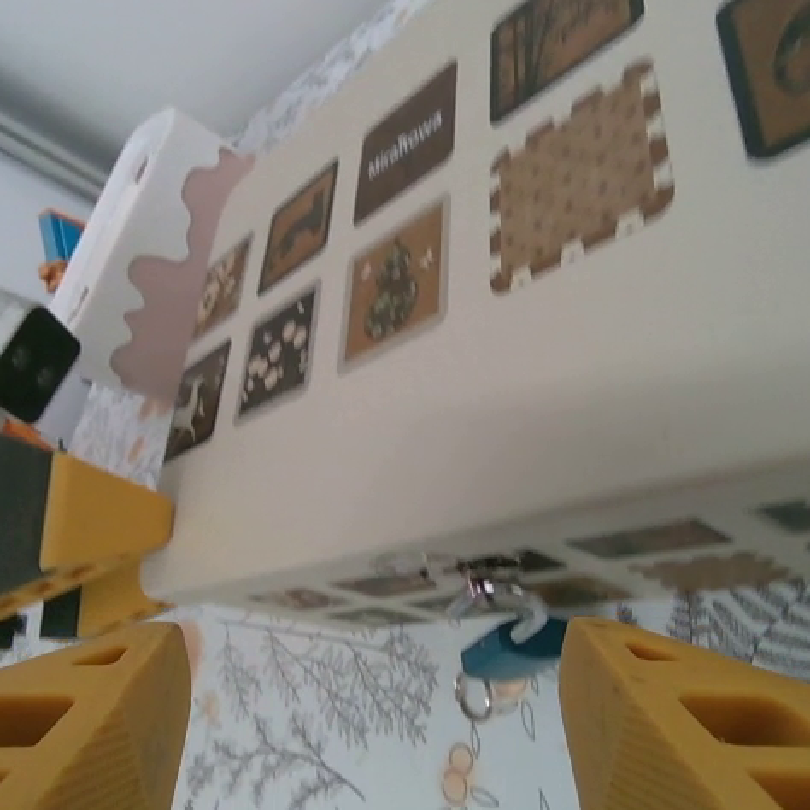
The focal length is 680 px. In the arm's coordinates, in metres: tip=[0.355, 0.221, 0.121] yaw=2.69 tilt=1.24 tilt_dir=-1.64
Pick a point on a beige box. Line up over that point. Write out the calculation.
Beige box: at (540, 393)
Going straight down, the gripper lands at: (483, 679)
Offset right in the picture ≈ 0.021 m
Offset up in the picture ≈ 0.044 m
Picture right, in the arm's axes = (cos(yaw), sin(yaw)) = (cos(2.69), sin(2.69)) = (-0.900, 0.436)
Picture up, in the arm's axes = (-sin(yaw), cos(yaw)) = (-0.436, -0.900)
Move = offset right * picture right + offset up * picture up = 0.021 * (-0.900, 0.436) + 0.044 * (-0.436, -0.900) = (-0.038, -0.030) m
Target = tip + move = (0.355, 0.221) + (-0.038, -0.030) = (0.317, 0.191) m
Distance to move = sqrt((-0.038)^2 + (-0.030)^2) = 0.048 m
Lined up before moving (within 0.02 m)? 0.048 >= 0.02, so no
